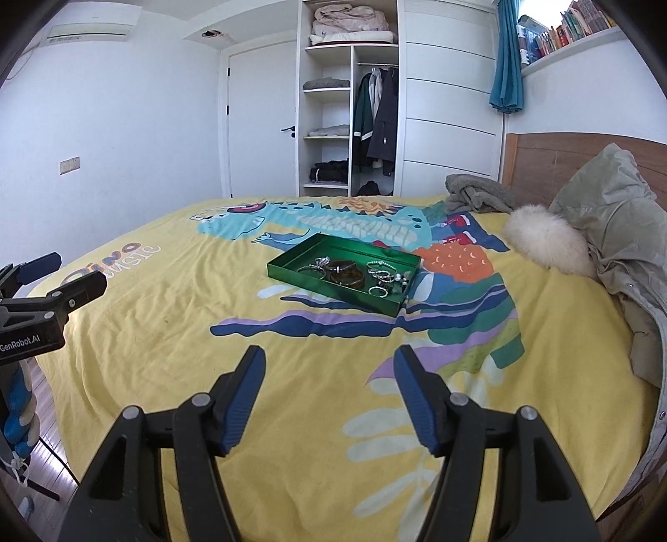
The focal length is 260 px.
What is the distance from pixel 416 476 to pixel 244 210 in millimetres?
1148

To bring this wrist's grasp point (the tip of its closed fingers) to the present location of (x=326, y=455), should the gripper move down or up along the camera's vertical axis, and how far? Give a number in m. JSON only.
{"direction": "down", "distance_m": 0.155}

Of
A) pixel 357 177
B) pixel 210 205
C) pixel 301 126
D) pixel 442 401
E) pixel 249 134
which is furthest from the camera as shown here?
pixel 249 134

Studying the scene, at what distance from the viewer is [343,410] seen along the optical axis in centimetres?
28.5

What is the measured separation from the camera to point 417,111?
4.395 feet

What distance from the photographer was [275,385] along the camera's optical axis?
1.054 ft

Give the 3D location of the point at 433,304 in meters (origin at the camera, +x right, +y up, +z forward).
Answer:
(0.200, -0.045, 0.465)

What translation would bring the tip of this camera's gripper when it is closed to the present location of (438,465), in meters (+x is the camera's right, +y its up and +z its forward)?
(0.115, -0.161, 0.073)

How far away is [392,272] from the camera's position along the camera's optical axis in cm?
59.5

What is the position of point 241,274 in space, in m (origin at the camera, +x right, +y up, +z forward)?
(-0.209, 0.013, 0.580)

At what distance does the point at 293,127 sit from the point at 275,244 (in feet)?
6.380

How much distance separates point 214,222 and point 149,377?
769 millimetres

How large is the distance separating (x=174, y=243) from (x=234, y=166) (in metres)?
2.095

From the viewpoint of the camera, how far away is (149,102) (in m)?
1.324

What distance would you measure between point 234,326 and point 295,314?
113 millimetres

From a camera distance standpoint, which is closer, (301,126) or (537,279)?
(537,279)

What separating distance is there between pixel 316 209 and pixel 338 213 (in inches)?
4.16

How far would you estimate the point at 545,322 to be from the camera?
0.262 m

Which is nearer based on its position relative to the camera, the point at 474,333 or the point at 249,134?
the point at 474,333

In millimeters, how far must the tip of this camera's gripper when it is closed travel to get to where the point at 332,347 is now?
269

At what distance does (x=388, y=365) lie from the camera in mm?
340

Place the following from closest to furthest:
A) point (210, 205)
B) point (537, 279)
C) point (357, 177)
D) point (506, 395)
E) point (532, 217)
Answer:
point (506, 395) → point (537, 279) → point (532, 217) → point (210, 205) → point (357, 177)

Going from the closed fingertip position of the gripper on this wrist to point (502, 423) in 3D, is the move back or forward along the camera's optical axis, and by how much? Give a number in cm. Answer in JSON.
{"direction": "back", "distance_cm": 6.7}

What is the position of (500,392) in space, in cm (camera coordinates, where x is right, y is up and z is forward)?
(22.0, -14.5, 25.4)

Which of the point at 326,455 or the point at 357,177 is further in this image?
the point at 357,177

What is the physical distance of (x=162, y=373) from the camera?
319 millimetres

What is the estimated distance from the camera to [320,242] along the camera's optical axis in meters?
0.726
